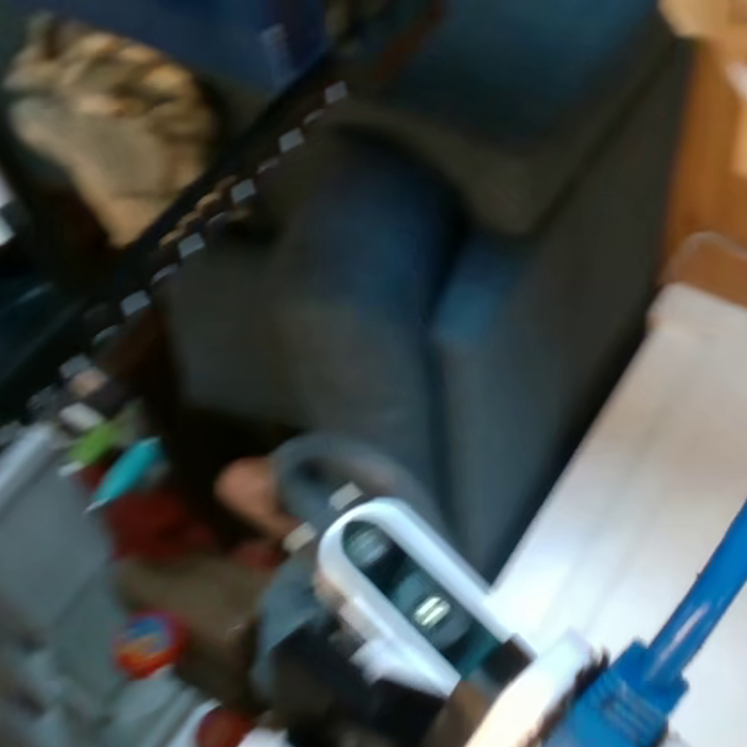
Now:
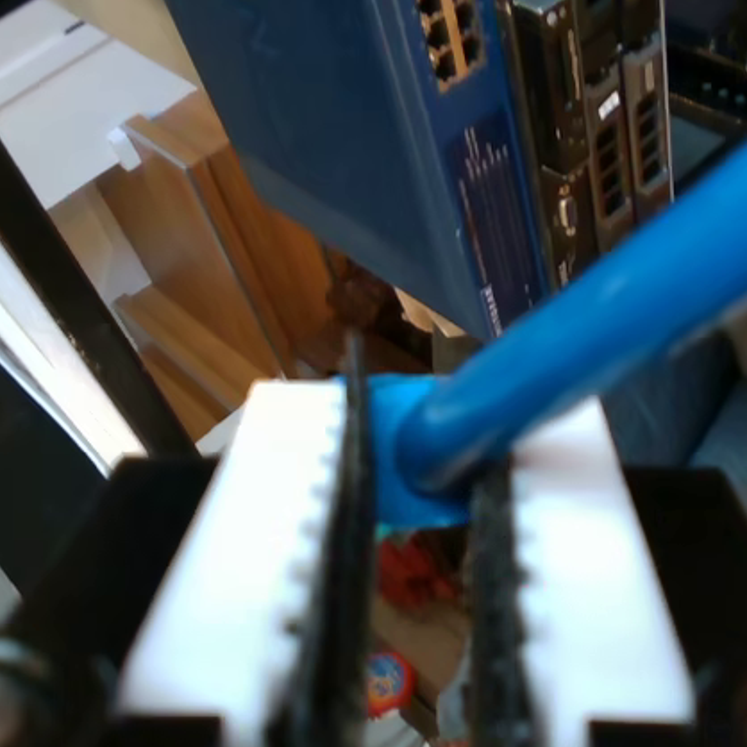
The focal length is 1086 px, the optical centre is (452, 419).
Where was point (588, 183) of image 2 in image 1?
out of view
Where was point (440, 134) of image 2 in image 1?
out of view
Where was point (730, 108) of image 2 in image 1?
out of view
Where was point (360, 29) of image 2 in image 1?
out of view
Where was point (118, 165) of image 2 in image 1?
out of view
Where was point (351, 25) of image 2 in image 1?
out of view
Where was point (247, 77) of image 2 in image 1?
out of view
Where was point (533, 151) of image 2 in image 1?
out of view
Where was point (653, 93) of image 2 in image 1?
out of view
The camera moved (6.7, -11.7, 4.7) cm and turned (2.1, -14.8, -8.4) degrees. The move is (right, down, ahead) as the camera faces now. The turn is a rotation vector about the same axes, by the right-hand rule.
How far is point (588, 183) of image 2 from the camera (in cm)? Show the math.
Same point in image 1: out of view, so can't triangulate
Depth by eye: about 51.5 cm
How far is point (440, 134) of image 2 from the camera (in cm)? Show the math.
Same point in image 1: out of view, so can't triangulate
Depth by eye: about 45.6 cm
